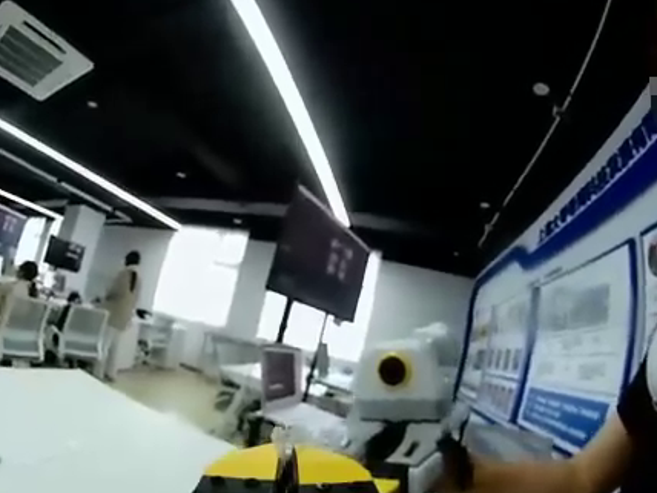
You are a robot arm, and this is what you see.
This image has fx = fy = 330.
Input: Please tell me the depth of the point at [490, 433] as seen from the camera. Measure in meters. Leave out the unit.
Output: 1.11
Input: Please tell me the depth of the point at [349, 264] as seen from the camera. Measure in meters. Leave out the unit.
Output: 1.32
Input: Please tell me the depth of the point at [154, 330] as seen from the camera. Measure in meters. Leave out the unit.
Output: 4.24
